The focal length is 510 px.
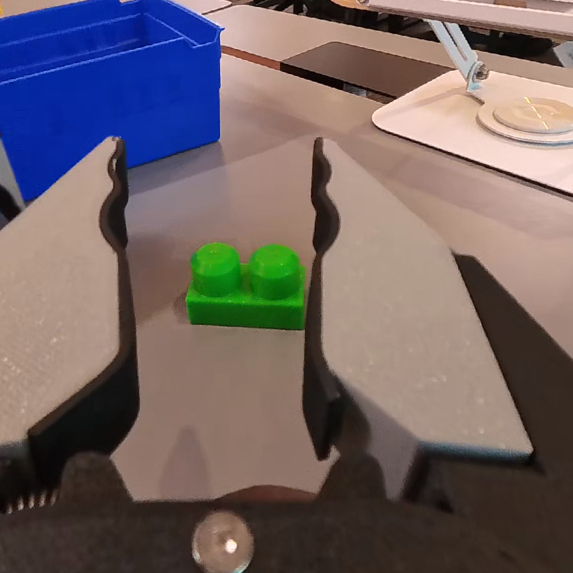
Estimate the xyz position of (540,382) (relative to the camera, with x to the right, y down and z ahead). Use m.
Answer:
(0.033, 0.011, 0.079)

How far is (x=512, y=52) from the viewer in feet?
7.860

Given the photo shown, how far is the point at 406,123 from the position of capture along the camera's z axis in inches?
17.60

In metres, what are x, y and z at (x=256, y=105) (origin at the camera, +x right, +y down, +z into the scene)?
(-0.034, -0.189, 0.497)

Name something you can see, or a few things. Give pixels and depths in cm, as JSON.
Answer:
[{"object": "blue bin", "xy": [87, 80], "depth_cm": 33.9}, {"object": "white stand", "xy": [550, 141], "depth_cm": 40.6}]

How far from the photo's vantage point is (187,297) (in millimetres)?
281

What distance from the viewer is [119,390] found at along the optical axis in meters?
0.072

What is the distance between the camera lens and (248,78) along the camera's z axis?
55.5 centimetres

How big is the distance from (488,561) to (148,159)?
1.349 ft

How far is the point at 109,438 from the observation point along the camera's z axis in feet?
0.249

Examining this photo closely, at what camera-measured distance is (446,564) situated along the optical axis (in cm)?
5.7

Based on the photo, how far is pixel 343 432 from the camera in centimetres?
7.8
